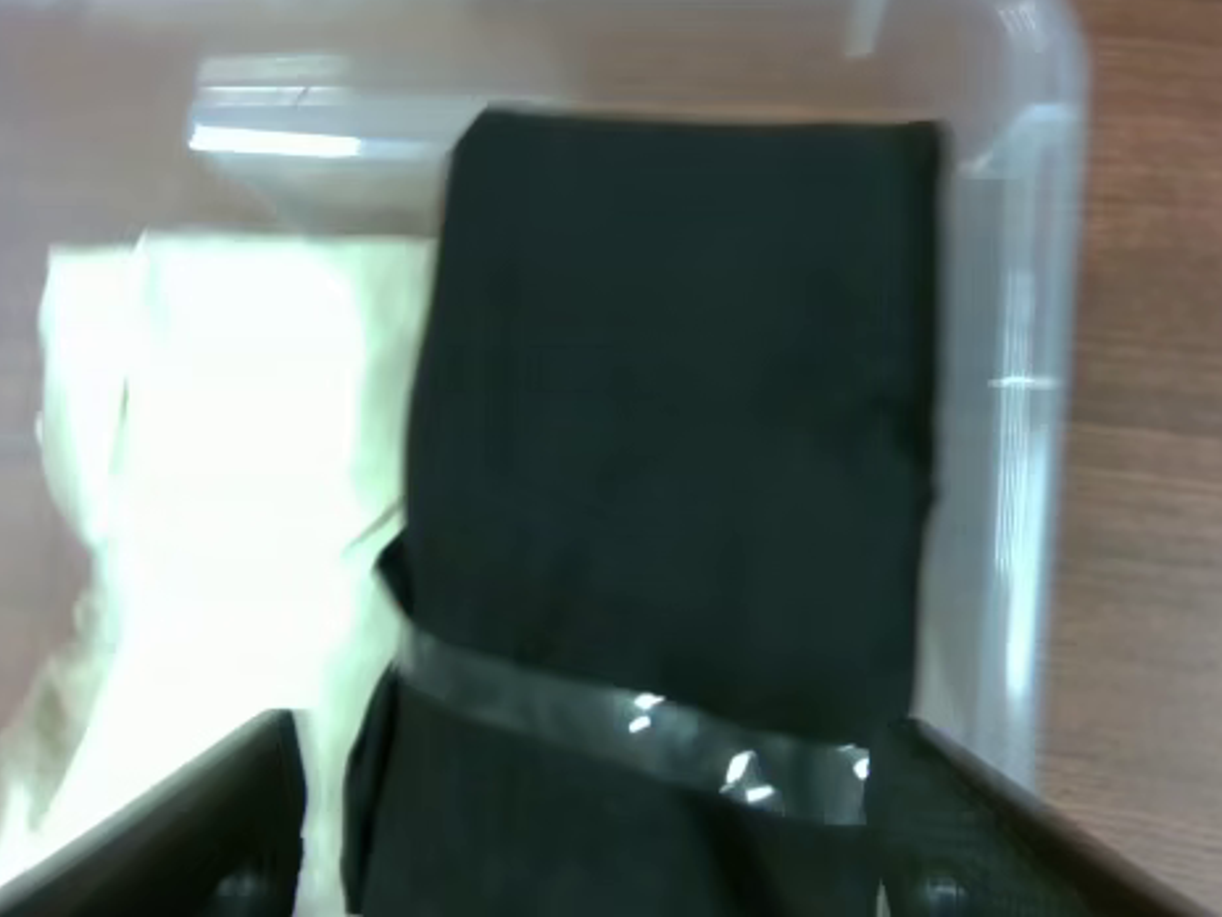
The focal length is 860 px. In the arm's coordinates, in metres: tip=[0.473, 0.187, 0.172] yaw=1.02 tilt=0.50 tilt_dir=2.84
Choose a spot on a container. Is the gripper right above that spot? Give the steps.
Container: at (183, 98)
Where the gripper would land: (685, 582)
Offset right in the image ≈ -0.184 m
Offset up in the image ≈ 0.171 m
Image right, in the arm's axes = (cos(yaw), sin(yaw)) = (cos(1.02), sin(1.02)) = (0.523, 0.852)
Image up, in the arm's axes = (-sin(yaw), cos(yaw)) = (-0.852, 0.523)
Move = offset right × image right + offset up × image up = -0.184 × (0.523, 0.852) + 0.171 × (-0.852, 0.523) = (-0.242, -0.067) m
Goal = tip + move = (0.473, 0.187) + (-0.242, -0.067) = (0.231, 0.120) m
Distance to move = √((-0.242)² + (-0.067)²) = 0.251 m
Lined up (within 0.02 m)? 0.251 ≥ 0.02, so no
